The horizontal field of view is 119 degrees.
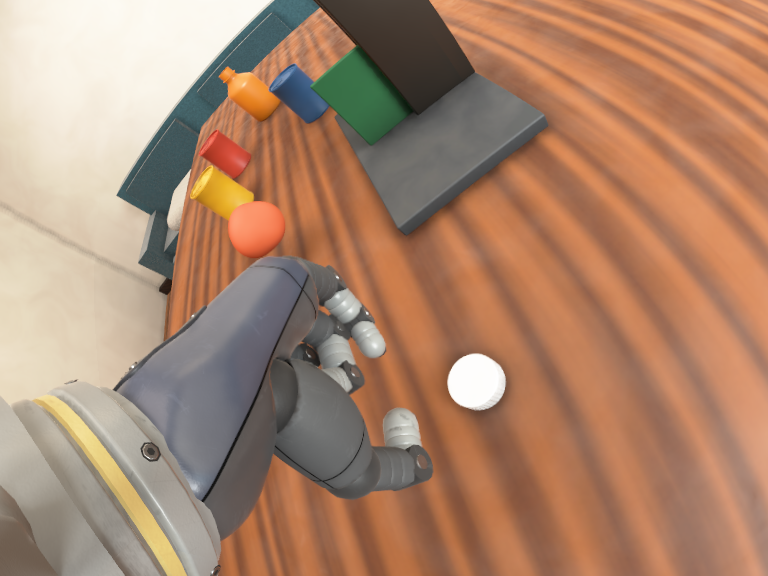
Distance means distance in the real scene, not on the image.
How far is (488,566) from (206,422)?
201 millimetres

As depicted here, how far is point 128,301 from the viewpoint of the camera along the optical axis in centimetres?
245.2

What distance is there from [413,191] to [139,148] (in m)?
2.470

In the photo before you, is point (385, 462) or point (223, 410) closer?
point (223, 410)

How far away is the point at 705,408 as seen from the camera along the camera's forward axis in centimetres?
13.8

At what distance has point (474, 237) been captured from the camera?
27.5cm

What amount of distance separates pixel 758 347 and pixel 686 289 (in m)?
0.059

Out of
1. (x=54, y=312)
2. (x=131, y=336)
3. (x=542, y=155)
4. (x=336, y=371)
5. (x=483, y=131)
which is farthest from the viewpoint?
(x=131, y=336)

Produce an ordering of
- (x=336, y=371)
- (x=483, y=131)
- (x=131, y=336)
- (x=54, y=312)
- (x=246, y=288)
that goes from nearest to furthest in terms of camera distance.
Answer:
(x=246, y=288), (x=336, y=371), (x=483, y=131), (x=54, y=312), (x=131, y=336)

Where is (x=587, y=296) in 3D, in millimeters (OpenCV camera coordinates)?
(127, 5, 206)

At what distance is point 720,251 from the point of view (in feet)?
0.520

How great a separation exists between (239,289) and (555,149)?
261mm

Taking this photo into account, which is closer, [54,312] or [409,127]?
[409,127]

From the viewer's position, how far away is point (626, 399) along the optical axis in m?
0.169

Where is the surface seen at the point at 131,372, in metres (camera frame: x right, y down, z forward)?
(-0.060, 0.020, 0.072)

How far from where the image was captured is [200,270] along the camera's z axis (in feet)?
1.877

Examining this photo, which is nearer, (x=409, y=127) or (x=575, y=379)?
(x=575, y=379)

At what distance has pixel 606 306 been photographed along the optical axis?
0.197m

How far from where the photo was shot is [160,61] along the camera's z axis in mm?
1617

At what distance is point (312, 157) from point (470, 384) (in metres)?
0.391

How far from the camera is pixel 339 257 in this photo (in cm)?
36.1

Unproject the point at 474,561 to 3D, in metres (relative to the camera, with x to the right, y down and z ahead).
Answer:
(0.055, 0.167, 0.178)

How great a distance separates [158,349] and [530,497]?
0.202 m
